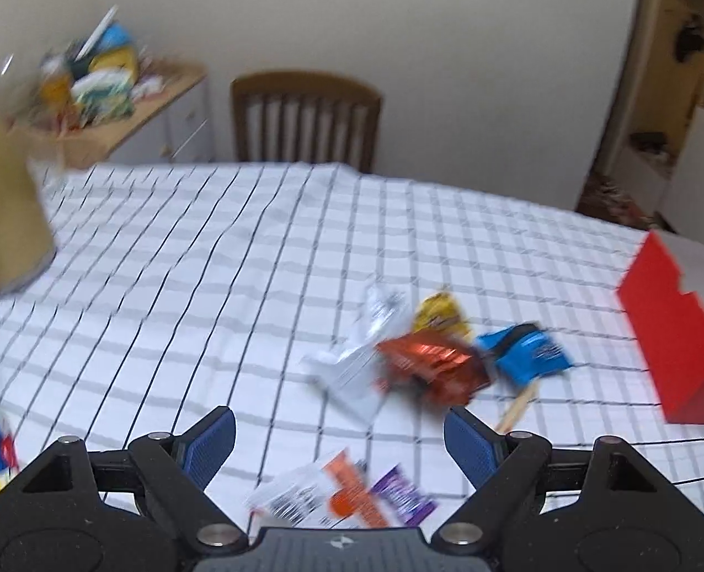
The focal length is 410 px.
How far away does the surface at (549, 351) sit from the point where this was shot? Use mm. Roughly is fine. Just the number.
339

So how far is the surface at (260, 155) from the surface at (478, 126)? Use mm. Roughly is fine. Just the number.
678

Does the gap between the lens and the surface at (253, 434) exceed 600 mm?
no

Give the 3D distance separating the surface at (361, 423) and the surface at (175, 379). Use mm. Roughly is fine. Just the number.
160

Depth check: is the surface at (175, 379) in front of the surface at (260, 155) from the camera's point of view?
yes

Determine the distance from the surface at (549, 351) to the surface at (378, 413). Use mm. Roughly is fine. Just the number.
165

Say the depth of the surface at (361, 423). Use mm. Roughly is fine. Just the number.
307

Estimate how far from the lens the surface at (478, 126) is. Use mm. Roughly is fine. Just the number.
1169

